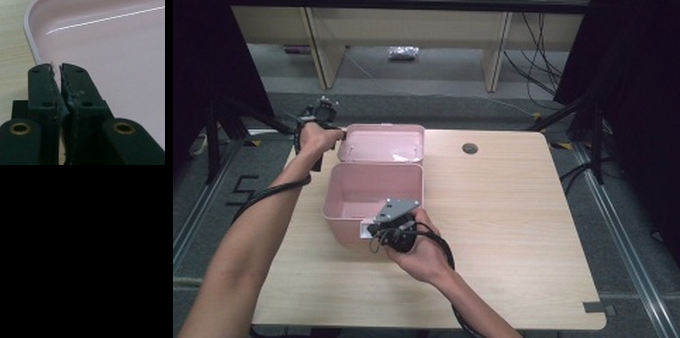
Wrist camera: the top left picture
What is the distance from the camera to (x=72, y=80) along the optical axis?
95 mm

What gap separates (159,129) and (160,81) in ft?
0.110

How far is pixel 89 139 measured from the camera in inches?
3.21

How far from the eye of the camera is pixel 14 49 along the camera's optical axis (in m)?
0.236

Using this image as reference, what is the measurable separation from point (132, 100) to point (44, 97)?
0.117 metres

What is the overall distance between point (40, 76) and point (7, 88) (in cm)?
13.2

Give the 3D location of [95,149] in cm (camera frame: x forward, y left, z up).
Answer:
(8.2, -0.4, -2.0)

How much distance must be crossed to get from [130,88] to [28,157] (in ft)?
0.463

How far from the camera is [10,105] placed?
0.216m

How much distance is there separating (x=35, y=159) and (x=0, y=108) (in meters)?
0.164

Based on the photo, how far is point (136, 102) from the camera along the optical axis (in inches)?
7.56

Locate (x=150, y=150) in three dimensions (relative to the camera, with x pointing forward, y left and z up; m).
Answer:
(0.066, -0.015, -0.016)

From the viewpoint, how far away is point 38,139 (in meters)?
0.067

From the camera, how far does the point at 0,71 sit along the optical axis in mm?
226

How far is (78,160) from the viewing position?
8.3 centimetres

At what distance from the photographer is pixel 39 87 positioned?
0.297 ft

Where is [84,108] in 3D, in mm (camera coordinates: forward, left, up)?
(79, 0, -7)
